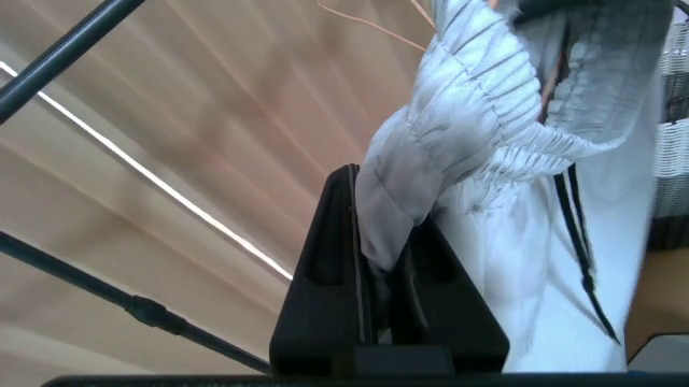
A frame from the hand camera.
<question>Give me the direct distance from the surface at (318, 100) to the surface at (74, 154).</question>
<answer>50.0 cm</answer>
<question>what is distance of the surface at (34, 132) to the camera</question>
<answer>58.8 cm</answer>
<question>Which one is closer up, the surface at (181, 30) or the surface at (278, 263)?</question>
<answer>The surface at (181, 30)</answer>
